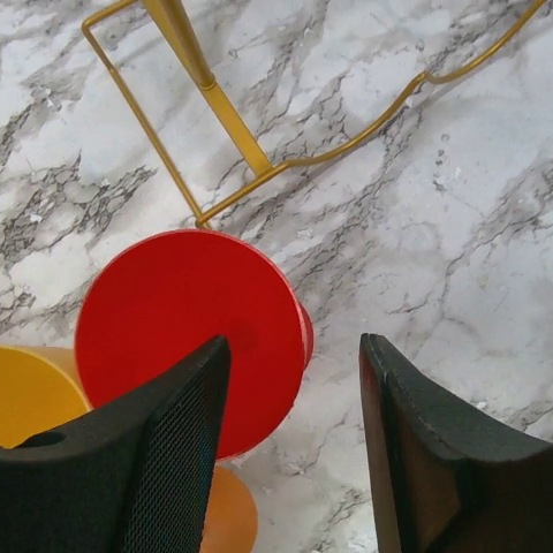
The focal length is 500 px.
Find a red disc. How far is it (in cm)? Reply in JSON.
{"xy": [192, 287], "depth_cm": 18.1}
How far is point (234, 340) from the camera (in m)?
0.18
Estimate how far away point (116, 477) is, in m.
0.07
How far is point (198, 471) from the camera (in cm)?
10.9
